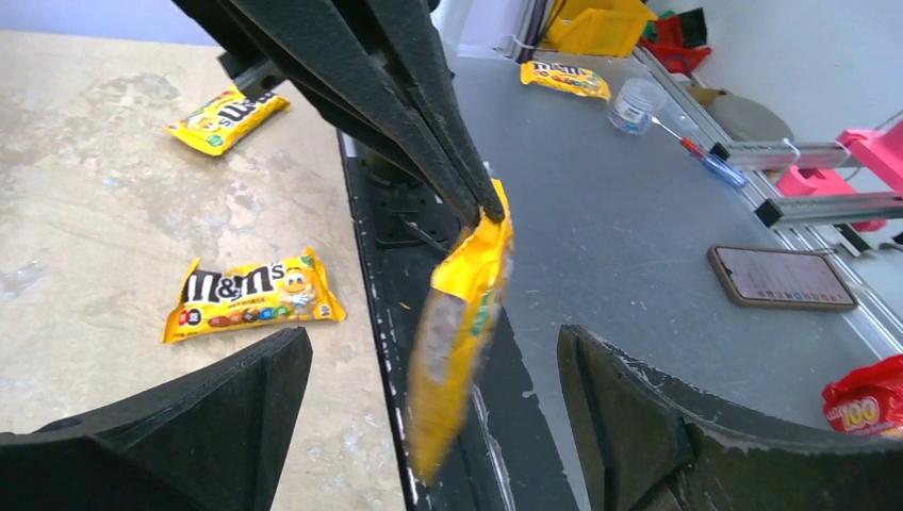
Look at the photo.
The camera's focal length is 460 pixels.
(1) How far off are the gripper fingertips from the packet seen at (255, 295)?
Options: 4.8 inches | 34.1 inches | 9.3 inches | 17.8 inches
Solution: 9.3 inches
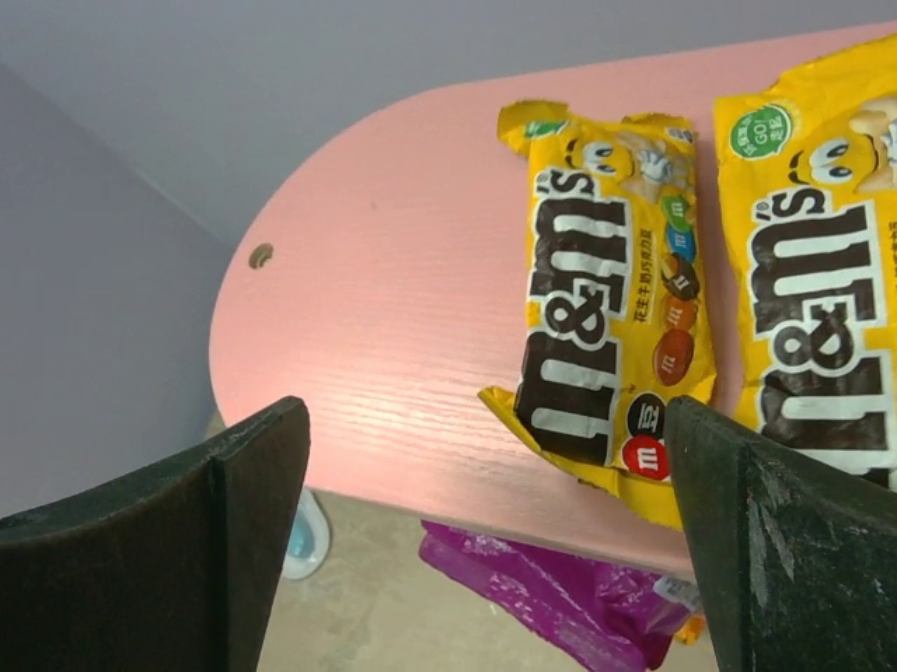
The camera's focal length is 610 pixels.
(2) How far off are the gripper fingertips from the packet seen at (885, 377)?
Options: 3.4 inches | 1.9 inches
Solution: 3.4 inches
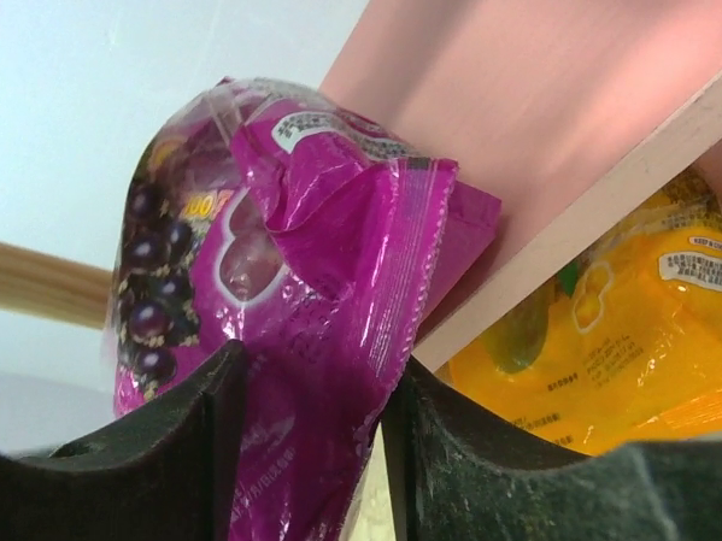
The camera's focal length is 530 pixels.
(3) How far off are the gripper fingertips from the magenta bag seen at (287, 205)?
Options: 3.2 inches | 1.9 inches
Solution: 1.9 inches
